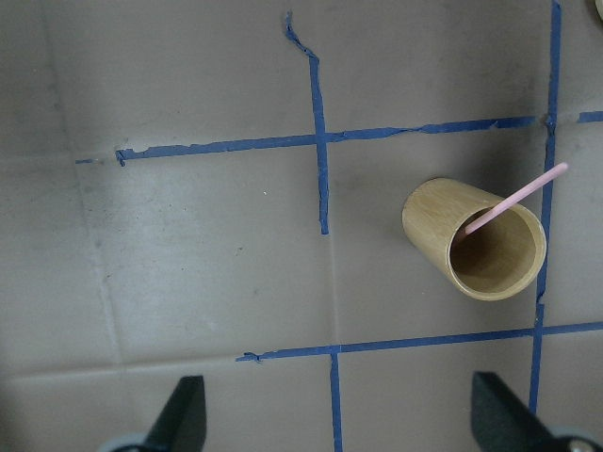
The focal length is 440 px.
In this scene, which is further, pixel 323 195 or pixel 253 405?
pixel 253 405

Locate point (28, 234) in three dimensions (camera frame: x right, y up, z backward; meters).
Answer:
(-0.293, -0.013, -0.456)

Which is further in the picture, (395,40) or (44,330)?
(44,330)

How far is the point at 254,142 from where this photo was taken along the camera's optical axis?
0.439 metres

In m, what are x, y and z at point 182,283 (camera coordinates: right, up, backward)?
(-0.136, -0.066, -0.474)

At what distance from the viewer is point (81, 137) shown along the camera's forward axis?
1.419 ft

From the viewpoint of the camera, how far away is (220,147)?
43.9cm

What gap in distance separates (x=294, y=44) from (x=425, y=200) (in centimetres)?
19.4

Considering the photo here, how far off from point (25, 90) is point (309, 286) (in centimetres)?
34.5

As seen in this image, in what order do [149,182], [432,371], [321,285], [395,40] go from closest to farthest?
[395,40], [149,182], [321,285], [432,371]

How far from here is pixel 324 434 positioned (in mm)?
528

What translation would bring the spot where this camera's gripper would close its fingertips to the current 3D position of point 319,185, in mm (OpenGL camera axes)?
(2, 99, -292)

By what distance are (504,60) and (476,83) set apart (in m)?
0.034

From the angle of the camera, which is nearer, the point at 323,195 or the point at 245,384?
the point at 323,195

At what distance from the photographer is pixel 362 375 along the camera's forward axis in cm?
50.9

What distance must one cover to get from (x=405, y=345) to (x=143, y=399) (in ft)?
1.024

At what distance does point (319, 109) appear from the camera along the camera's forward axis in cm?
43.3

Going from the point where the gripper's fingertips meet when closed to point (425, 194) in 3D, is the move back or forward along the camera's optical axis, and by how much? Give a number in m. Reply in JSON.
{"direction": "forward", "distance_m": 0.263}

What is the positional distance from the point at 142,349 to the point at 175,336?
0.042m

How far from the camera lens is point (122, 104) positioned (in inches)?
16.77

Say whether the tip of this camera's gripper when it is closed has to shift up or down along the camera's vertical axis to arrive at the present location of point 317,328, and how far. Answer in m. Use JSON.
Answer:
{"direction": "down", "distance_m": 0.059}

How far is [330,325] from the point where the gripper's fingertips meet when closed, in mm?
337

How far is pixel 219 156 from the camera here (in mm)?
441

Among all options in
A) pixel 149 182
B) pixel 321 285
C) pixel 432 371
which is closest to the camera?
pixel 149 182

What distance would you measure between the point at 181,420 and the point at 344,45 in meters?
0.382

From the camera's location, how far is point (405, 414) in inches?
20.63

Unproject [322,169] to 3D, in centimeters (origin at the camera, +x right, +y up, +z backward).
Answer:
(1.6, 5.6, -44.7)
